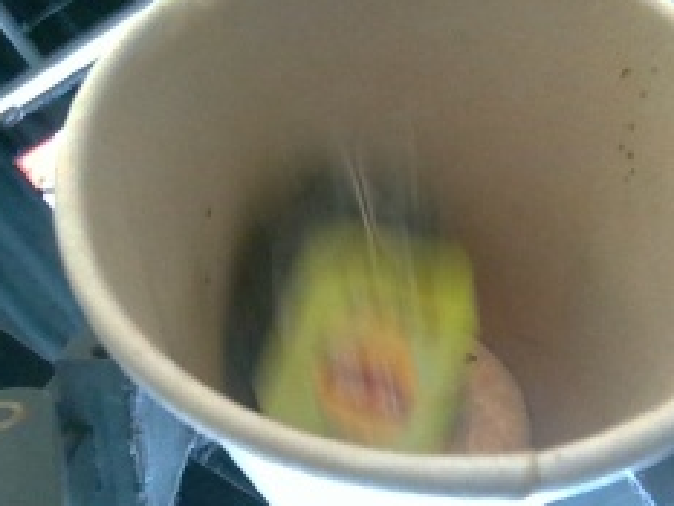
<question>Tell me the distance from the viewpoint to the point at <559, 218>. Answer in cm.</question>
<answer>9.5</answer>
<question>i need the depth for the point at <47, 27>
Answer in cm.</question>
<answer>189.2</answer>
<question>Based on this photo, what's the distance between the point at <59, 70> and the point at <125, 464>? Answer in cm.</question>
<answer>158.5</answer>
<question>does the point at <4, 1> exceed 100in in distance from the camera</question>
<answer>No.</answer>
